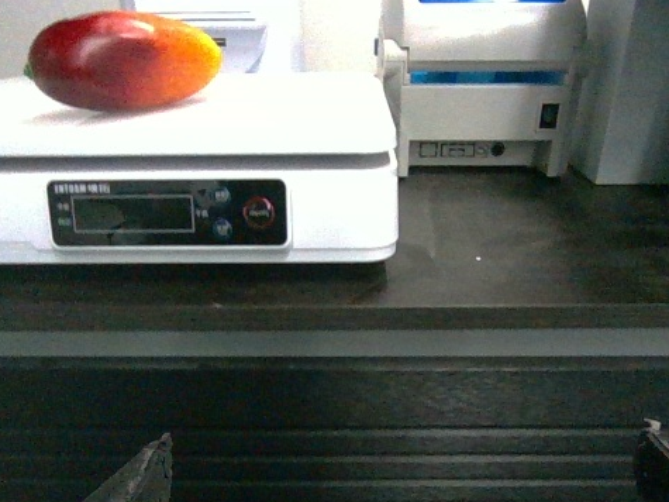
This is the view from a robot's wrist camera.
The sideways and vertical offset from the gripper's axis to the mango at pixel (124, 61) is 14 cm left and 4 cm up.
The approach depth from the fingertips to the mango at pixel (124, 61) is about 29 cm.
